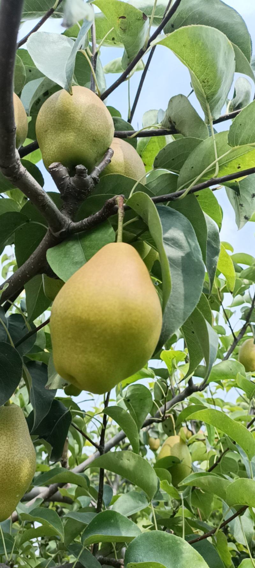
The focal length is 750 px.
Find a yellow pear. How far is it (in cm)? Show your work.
Location: (106, 319)
Endpoints: (84, 389), (128, 245)
Size in pixels = sqrt((128 - 84)^2 + (389 - 245)^2) = 151 px
Actual size: about 8.8 cm
Distance = focal length * actual size / size in pixels = 750 * 8.8 / 151 = 43.7 cm
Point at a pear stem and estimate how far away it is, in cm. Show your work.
Location: (120, 217)
Endpoints: (120, 195), (120, 242)
Size in pixels = 242 - 195 = 47 px
Actual size: about 3.2 cm
Distance = focal length * actual size / size in pixels = 750 * 3.2 / 47 = 51.1 cm
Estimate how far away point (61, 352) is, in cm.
44.6
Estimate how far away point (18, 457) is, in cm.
64.0
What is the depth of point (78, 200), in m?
0.581
